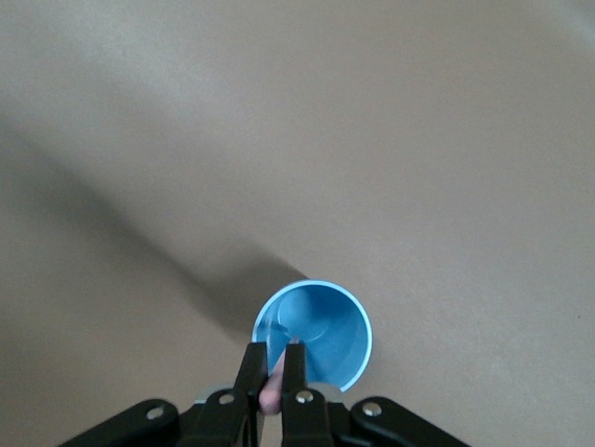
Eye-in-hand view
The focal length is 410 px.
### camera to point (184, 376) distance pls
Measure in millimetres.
353

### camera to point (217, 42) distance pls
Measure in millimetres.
370

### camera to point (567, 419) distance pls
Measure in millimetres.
366

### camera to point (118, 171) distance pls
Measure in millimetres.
360

